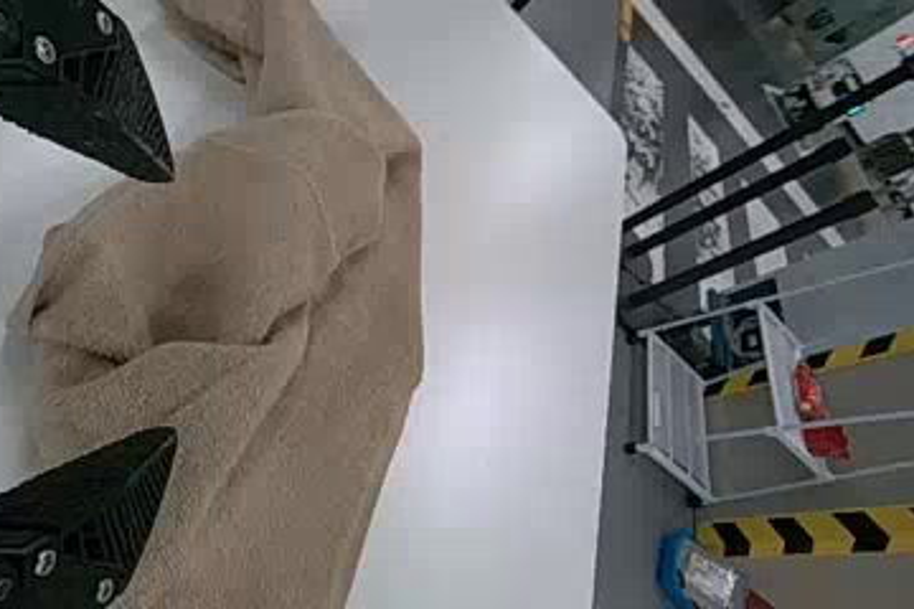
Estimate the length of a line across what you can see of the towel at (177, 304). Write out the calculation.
True size ≈ 24.9 cm
Opposite edges: (19, 304), (420, 304)
Size in pixels = 420 − 19 = 401 px
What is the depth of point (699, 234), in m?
3.15
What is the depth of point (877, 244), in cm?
215.4
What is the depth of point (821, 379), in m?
2.00
